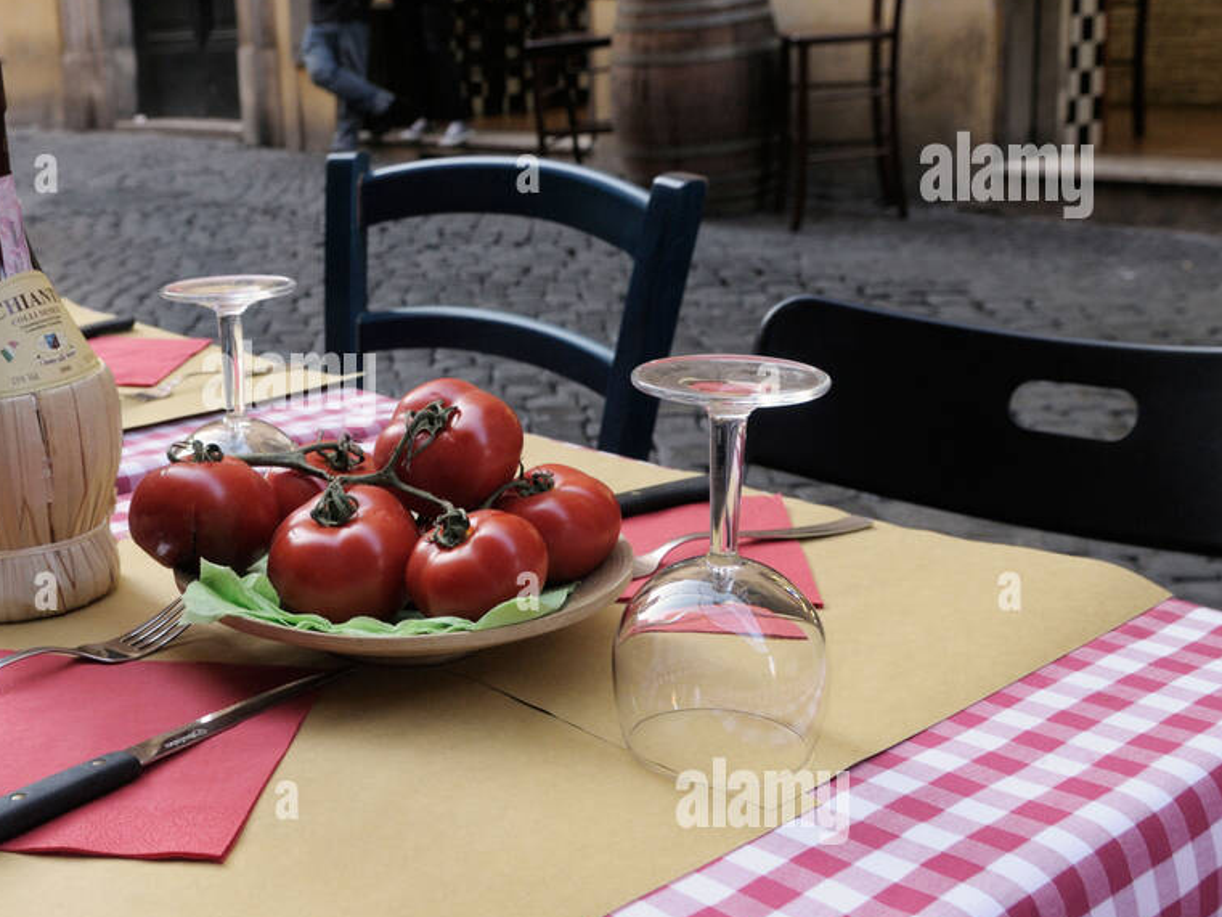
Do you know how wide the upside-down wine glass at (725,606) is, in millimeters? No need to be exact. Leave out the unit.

78

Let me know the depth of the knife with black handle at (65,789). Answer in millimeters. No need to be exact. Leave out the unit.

919

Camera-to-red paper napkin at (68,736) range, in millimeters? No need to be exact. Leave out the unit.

987

